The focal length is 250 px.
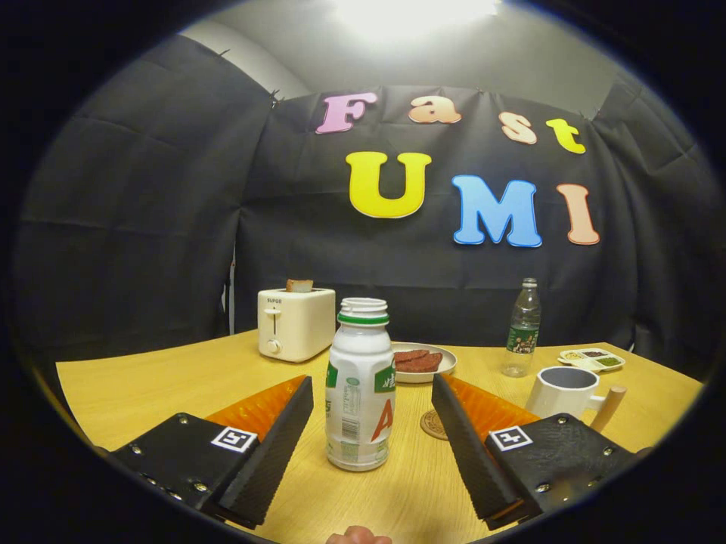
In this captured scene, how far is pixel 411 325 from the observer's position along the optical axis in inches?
31.13

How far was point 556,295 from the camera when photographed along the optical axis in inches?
27.79

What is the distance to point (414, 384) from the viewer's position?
0.355 m

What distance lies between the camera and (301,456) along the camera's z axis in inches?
6.54

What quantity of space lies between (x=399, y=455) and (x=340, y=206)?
84.6 cm

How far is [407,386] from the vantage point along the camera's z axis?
347 mm

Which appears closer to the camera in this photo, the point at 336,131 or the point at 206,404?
the point at 206,404

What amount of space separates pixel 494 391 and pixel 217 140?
3.919ft

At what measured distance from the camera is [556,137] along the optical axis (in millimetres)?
732

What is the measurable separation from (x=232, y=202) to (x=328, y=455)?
963mm

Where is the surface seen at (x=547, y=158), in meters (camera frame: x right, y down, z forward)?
(0.790, -0.587, 0.742)

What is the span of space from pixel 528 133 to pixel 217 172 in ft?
4.340

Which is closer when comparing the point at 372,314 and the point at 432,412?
the point at 372,314

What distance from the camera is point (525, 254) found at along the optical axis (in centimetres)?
74.9

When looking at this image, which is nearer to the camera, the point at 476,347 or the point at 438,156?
the point at 476,347

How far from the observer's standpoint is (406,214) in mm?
839

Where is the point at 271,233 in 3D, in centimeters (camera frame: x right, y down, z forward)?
(-34.3, -16.4, 87.2)

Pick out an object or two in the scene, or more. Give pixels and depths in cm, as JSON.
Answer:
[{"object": "bottle", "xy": [360, 385], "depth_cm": 15.0}]
